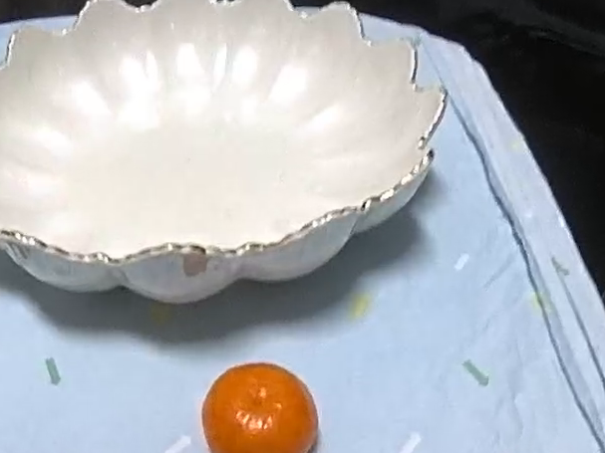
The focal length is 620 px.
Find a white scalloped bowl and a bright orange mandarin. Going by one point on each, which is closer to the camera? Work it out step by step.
White scalloped bowl: pixel (179, 146), depth: about 38.2 cm
Bright orange mandarin: pixel (257, 416), depth: about 22.2 cm
Compare the depths: 22.2 < 38.2
Answer: bright orange mandarin
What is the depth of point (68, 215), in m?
0.34
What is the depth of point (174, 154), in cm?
37.7
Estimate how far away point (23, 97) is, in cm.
38.1
